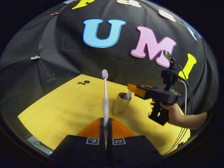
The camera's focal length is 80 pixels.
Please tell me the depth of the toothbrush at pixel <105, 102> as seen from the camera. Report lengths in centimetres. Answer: roughly 14 centimetres
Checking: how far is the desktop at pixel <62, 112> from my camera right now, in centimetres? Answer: roughly 28 centimetres
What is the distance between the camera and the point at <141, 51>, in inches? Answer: roughly 19 inches
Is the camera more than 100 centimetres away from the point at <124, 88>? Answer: no
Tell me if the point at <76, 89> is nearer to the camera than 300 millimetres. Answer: no
